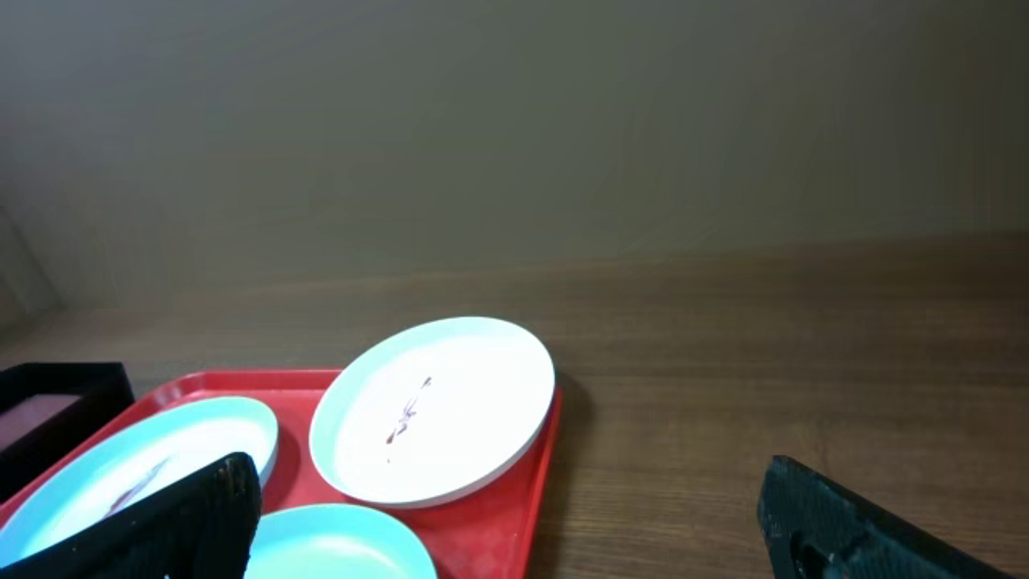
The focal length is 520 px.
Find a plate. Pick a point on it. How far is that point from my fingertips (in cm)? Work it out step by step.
Where the fingertips would meet: at (508, 479), depth: about 9.5 cm
Plate: at (430, 412), depth: about 39.4 cm
Ahead = object depth - fingertip depth = 39.4 - 9.5 = 29.9 cm
Right of the fingertips: about -6.0 cm
Down from the fingertips: about 6.0 cm
Distance = sqrt(ahead^2 + right^2 + down^2) = sqrt(29.9^2 + (-6.0)^2 + 6.0^2) = 31.1 cm
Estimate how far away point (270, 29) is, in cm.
58.6
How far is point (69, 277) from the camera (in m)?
0.86
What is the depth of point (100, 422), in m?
0.47
